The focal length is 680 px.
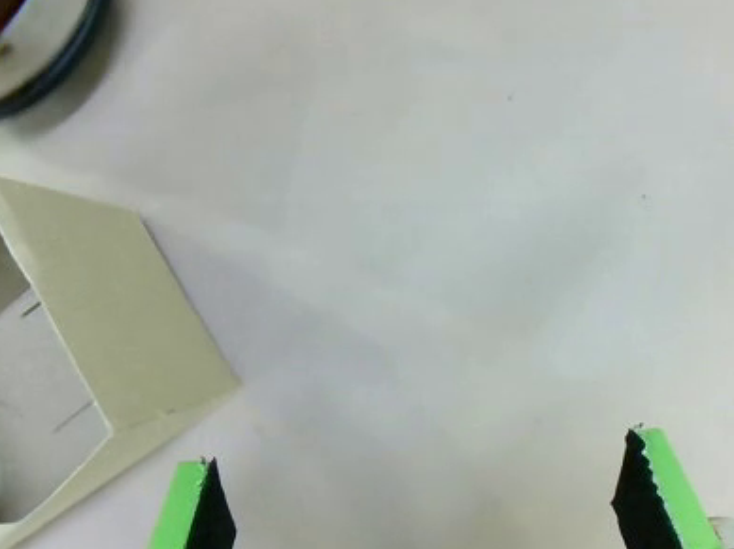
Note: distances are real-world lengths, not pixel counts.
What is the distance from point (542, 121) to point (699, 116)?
59 millimetres

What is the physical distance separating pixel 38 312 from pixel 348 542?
6.15 inches

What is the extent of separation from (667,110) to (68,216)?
0.684 ft

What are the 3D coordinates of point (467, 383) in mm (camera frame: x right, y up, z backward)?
(35, -38, -233)

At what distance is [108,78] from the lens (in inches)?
10.52

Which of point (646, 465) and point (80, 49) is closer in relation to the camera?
point (646, 465)

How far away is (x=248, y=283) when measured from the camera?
24.9cm

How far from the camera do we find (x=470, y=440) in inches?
9.10

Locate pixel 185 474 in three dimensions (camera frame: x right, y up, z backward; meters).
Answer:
(-0.035, -0.038, -0.124)

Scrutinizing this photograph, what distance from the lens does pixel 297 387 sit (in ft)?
0.796

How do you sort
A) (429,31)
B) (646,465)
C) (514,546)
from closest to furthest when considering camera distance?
1. (646,465)
2. (514,546)
3. (429,31)

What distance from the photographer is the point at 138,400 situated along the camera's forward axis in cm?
17.6

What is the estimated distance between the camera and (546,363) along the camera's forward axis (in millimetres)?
229

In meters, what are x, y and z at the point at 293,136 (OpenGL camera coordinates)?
(-0.027, 0.051, -0.251)

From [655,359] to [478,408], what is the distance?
0.213ft

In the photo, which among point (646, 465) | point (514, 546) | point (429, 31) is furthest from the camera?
point (429, 31)

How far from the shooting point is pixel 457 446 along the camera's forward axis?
0.760ft

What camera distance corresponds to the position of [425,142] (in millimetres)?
242

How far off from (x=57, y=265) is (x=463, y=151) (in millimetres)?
141

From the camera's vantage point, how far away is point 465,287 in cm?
23.6

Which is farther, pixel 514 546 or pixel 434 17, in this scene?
pixel 434 17

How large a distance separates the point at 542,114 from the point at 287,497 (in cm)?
16.7
